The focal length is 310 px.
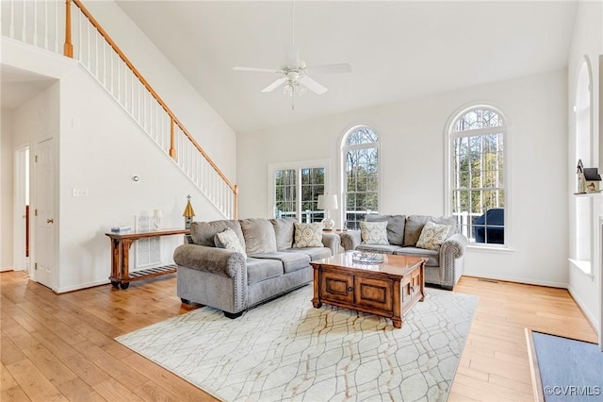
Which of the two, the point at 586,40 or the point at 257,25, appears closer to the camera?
the point at 586,40

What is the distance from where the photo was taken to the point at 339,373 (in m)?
2.18

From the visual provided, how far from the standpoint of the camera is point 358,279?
3.19 meters

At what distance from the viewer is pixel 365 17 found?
14.0 ft

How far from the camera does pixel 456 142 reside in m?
5.18

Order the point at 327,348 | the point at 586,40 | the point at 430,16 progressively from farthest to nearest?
the point at 430,16 → the point at 586,40 → the point at 327,348

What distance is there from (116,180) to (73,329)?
7.92 feet

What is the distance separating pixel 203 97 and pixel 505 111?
6054 mm

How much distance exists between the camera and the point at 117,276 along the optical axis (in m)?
4.35

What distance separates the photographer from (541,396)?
1.93 m

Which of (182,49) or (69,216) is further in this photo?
(182,49)

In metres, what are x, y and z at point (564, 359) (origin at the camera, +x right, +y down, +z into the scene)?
(2.03, 1.22, 2.39)

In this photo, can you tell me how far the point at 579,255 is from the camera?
3.83 meters

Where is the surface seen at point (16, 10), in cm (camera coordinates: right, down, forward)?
(-423, -282, 461)

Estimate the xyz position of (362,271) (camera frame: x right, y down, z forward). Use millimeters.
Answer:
(612, 707, 3127)

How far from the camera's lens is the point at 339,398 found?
6.23 ft

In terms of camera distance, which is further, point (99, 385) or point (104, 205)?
point (104, 205)

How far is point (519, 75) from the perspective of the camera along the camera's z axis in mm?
4555

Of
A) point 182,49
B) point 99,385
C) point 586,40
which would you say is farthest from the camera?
point 182,49

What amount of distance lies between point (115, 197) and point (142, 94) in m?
2.31

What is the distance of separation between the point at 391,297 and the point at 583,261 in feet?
8.62

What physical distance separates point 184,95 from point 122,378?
6153 millimetres

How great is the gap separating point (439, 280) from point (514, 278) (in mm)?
1359
